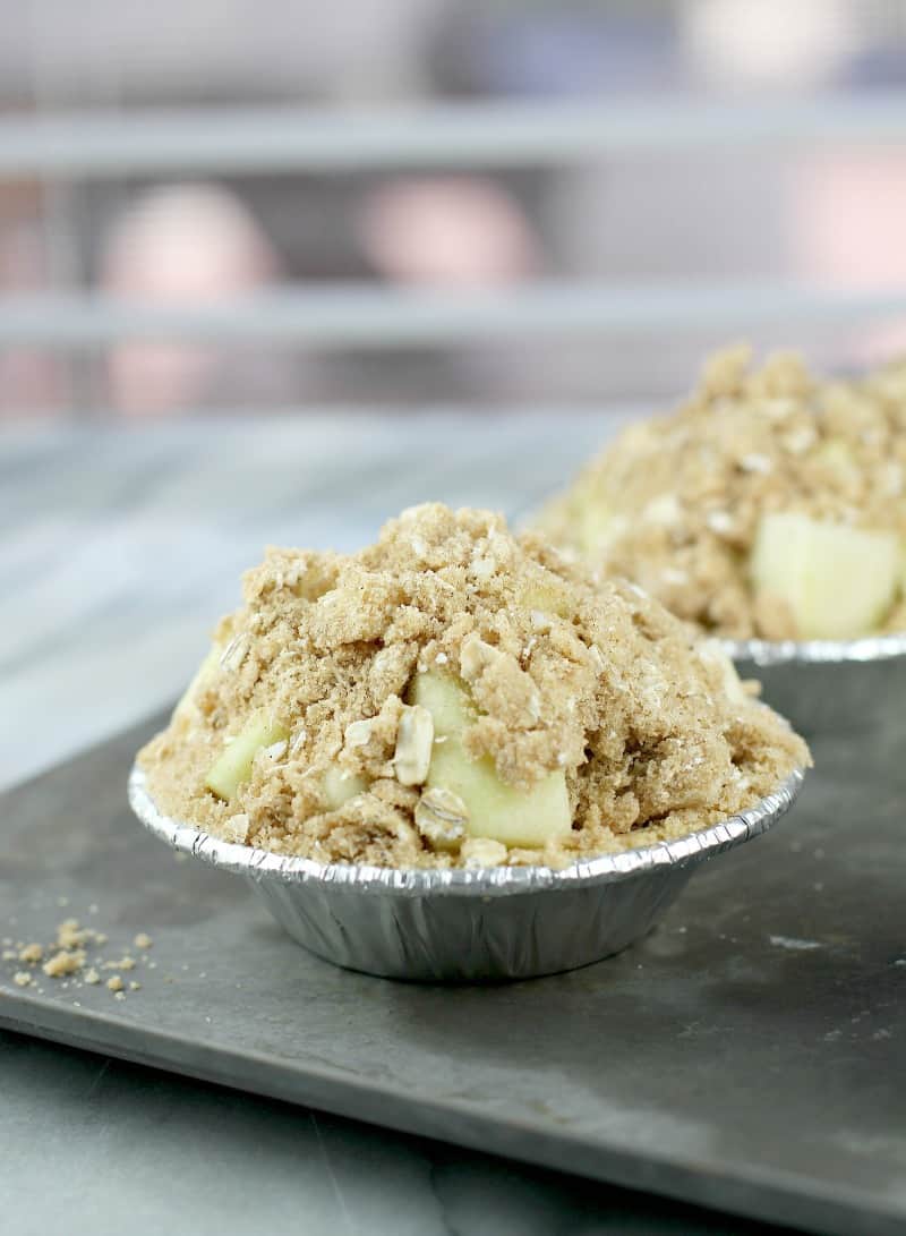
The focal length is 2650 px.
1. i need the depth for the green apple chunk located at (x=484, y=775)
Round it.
About 44 cm.
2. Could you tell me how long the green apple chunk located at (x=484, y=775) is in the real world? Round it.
My estimate is 3 cm.
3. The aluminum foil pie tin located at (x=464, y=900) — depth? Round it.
Its depth is about 44 cm.
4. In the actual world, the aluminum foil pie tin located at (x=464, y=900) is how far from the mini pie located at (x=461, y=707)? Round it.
My estimate is 3 cm.
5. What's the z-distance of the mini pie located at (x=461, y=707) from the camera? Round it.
Somewhere near 44 cm.
